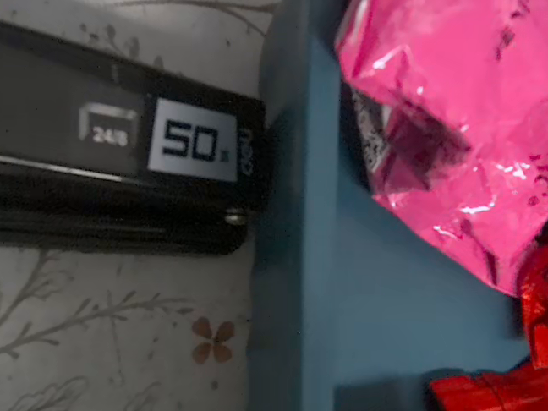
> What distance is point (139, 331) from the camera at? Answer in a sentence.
Point (139, 331) appears at a camera distance of 14.1 cm.
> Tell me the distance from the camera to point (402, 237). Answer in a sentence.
The picture puts point (402, 237) at a depth of 16.5 cm.
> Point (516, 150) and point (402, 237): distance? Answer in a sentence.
Point (516, 150) and point (402, 237) sit about 4.0 cm from each other.
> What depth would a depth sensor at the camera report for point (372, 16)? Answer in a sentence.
Seen from the camera, point (372, 16) lies at a depth of 9.4 cm.
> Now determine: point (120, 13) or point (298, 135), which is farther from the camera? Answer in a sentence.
Of point (120, 13) and point (298, 135), the one sitting further away is point (120, 13).
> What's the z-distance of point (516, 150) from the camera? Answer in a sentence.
The distance from the camera to point (516, 150) is 13.9 cm.
